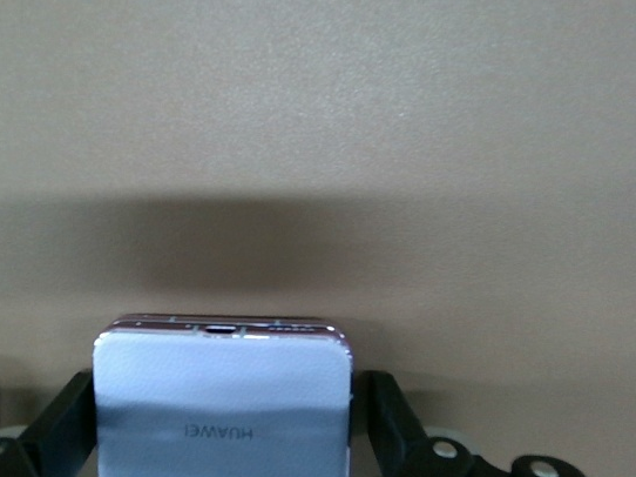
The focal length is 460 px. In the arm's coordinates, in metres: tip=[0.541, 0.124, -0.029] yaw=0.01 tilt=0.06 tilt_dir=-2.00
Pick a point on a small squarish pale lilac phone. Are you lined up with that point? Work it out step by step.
Small squarish pale lilac phone: pixel (223, 407)
Going straight down, the gripper lands at: (235, 384)
Offset right in the image ~ 0.000 m
Offset up in the image ~ 0.014 m (as if seen from straight overhead; perspective puts the point's pixel below the landing spot)
Image right, in the arm's axes = (cos(yaw), sin(yaw)) = (cos(0.01), sin(0.01)) = (1.000, 0.010)
Image up, in the arm's axes = (-sin(yaw), cos(yaw)) = (-0.010, 1.000)
Move = offset right * image right + offset up * image up = 0.000 * (1.000, 0.010) + 0.014 * (-0.010, 1.000) = (0.000, 0.014) m
Target = tip + move = (0.541, 0.124) + (0.000, 0.014) = (0.541, 0.138) m
Distance to move = sqrt(0.000**2 + 0.014**2) = 0.014 m
Lined up (within 0.02 m)? 0.014 < 0.02, so yes
